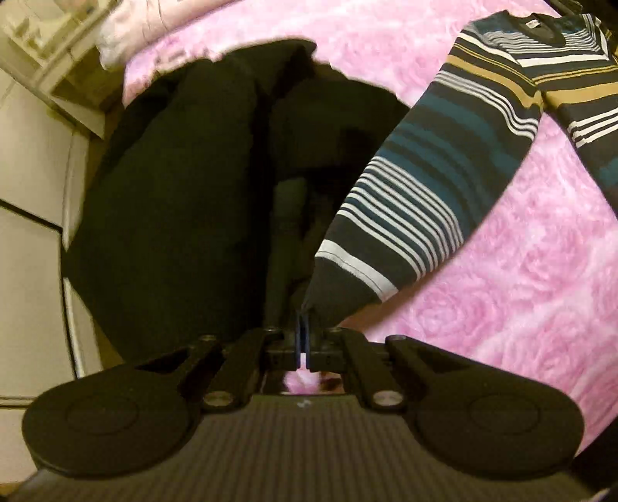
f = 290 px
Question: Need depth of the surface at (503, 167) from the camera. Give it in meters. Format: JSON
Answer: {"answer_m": 0.258}

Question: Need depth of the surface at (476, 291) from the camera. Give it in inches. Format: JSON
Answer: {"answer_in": 9.8}

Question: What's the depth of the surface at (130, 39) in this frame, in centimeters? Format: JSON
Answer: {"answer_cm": 50.3}

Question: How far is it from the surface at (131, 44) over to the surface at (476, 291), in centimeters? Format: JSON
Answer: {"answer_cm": 90.5}

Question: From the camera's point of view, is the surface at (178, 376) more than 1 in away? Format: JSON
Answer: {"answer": true}

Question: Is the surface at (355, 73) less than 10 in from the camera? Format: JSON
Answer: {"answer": false}

